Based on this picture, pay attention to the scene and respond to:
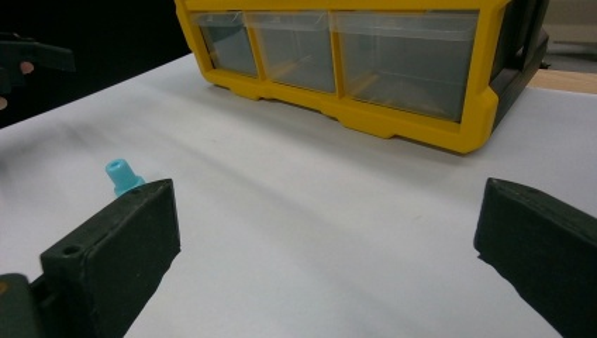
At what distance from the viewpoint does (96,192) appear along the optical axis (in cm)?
29.5

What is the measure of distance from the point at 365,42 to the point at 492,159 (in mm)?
137

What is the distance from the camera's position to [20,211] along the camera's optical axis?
0.29 metres

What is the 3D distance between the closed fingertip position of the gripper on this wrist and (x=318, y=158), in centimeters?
16.3

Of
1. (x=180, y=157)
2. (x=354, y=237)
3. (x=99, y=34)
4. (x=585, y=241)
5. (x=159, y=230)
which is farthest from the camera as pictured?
(x=99, y=34)

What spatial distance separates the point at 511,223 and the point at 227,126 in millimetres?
320

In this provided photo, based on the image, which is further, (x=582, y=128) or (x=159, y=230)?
(x=582, y=128)

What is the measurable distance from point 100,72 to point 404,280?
88.5 cm

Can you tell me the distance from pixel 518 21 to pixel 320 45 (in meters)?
0.16

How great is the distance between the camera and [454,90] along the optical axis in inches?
8.90

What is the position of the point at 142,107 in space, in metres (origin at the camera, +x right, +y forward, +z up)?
(-0.232, 0.455, 0.091)

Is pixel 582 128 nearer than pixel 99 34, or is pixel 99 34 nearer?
pixel 582 128

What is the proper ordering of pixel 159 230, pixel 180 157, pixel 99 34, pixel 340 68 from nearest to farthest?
pixel 159 230
pixel 340 68
pixel 180 157
pixel 99 34

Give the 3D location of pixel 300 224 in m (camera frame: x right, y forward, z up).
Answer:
(0.002, 0.215, -0.039)

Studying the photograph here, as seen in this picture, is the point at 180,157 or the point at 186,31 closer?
the point at 180,157

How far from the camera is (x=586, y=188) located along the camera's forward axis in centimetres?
19.6

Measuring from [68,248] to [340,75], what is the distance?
0.878ft

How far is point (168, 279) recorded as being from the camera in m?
0.20

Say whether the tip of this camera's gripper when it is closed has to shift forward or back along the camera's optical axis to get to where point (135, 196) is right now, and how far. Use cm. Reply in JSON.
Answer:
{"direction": "back", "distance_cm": 3.2}

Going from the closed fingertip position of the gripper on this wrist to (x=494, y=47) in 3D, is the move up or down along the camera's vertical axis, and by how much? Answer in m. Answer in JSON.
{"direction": "up", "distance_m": 0.084}

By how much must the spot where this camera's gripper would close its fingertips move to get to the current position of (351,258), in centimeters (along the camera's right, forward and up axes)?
(2.4, 7.4, -4.8)

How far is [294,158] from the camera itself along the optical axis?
281mm

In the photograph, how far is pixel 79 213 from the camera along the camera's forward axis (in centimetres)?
27.2

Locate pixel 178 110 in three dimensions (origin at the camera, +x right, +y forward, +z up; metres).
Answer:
(-0.165, 0.421, 0.080)

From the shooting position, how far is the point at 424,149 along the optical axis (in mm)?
257

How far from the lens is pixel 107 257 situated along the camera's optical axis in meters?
0.06

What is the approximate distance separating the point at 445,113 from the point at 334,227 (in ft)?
0.42
